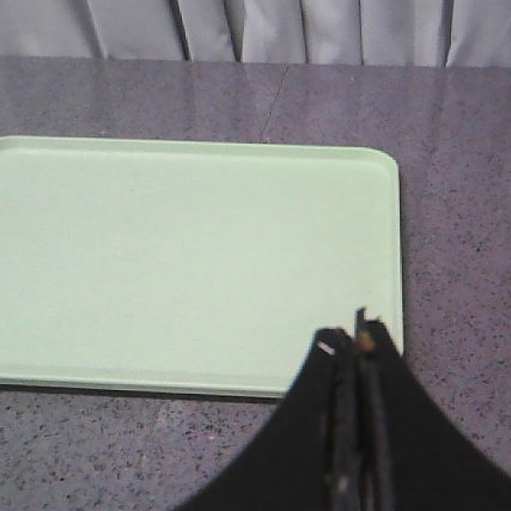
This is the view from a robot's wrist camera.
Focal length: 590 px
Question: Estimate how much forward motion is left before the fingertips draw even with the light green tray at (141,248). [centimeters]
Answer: About 28.4 centimeters, forward only.

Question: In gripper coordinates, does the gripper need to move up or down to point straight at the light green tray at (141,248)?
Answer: Move the gripper down.

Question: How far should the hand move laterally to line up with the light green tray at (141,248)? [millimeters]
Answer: Looks like 146 millimeters to the left.

